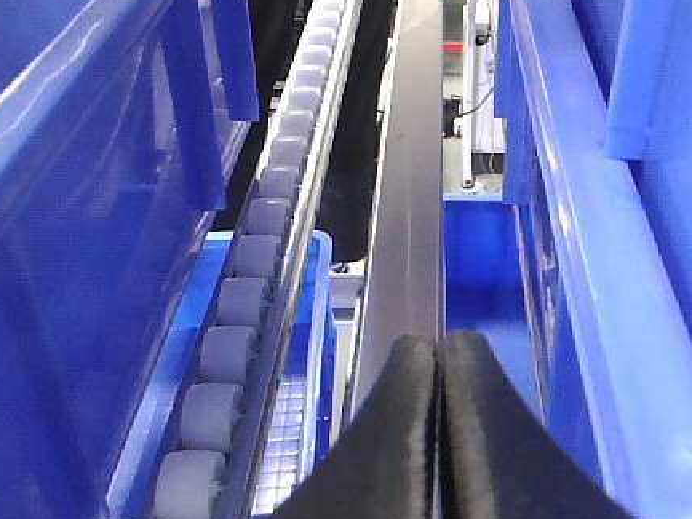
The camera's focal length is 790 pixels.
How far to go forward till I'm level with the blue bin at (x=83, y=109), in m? 0.129 m.
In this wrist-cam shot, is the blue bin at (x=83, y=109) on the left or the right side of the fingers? Left.
